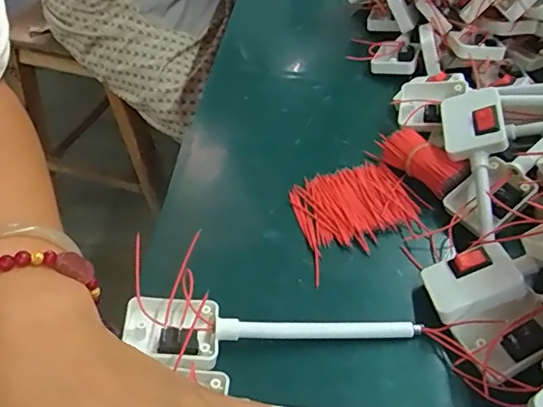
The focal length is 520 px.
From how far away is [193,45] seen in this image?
0.845m

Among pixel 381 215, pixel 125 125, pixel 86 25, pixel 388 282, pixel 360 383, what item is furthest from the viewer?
pixel 125 125

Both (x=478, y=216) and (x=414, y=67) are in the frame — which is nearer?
(x=478, y=216)

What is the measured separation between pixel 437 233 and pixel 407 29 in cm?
22.3

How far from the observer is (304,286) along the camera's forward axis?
0.988 feet

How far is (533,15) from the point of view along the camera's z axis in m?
0.416

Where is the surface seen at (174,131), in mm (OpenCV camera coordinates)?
(-158, -118, 848)

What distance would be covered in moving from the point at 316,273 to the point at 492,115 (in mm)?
151

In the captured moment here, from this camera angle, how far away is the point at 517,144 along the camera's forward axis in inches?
14.38

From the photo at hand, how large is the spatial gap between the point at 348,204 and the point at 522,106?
14.0 cm

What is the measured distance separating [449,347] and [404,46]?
0.942 ft

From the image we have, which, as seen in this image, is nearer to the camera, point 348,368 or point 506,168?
point 348,368

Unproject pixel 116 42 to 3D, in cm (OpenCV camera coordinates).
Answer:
(-24.5, -25.3, 81.8)

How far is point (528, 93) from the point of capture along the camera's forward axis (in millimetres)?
353

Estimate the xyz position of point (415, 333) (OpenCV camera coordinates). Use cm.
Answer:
(7.8, 7.0, 27.9)

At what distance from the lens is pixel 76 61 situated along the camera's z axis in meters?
0.889

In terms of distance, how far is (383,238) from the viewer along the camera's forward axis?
328mm

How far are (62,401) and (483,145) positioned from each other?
0.907 feet

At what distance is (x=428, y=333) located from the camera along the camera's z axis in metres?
0.277

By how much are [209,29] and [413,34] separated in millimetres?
503

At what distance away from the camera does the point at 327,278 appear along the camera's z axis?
0.305 m

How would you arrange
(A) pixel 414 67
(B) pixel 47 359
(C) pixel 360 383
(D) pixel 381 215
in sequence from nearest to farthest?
(B) pixel 47 359
(C) pixel 360 383
(D) pixel 381 215
(A) pixel 414 67

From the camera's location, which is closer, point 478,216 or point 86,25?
point 478,216
